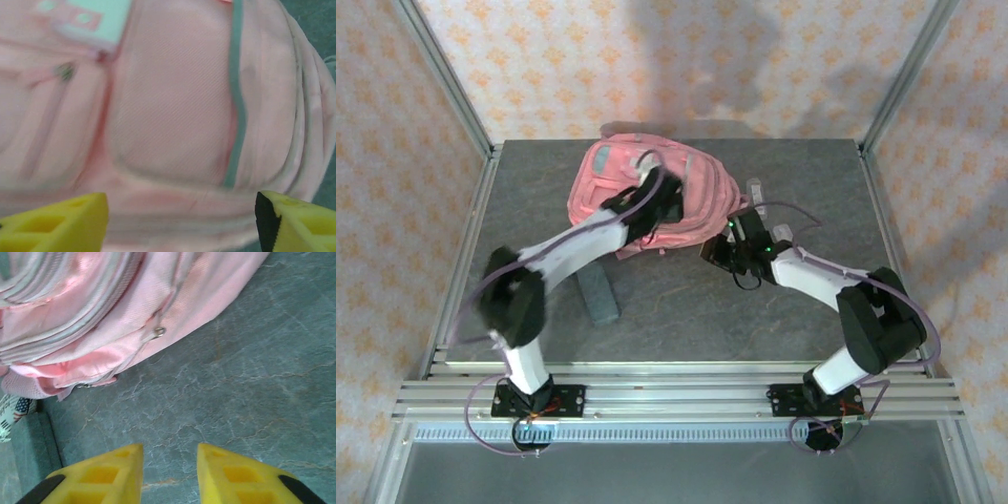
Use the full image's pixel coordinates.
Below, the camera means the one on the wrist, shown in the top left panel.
**Lateral offset, tool tip to the bag at x=319, y=102? Report lengths in centimeters.**
14.0 centimetres to the right

**Compute the distance along the gripper's forward axis from the finger tips to the bag at x=319, y=102. Report lengths in centimeters.**
About 14.2 centimetres

